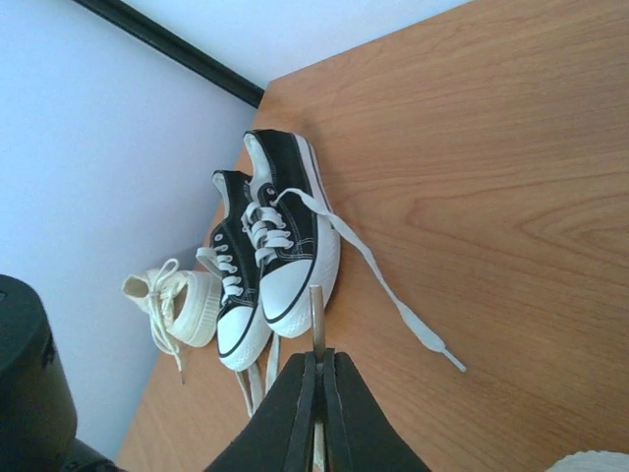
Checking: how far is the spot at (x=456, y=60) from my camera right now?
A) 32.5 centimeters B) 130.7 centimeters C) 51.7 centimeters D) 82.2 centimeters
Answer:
A)
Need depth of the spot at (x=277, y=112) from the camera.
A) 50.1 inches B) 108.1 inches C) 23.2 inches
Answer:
C)
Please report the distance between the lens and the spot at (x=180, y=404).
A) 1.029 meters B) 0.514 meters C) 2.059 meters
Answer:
B)
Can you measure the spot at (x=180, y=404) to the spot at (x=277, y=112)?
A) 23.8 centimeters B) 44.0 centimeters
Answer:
B)
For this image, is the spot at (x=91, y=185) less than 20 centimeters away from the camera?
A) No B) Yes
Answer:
A)
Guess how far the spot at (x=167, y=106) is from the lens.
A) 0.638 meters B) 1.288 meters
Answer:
A)
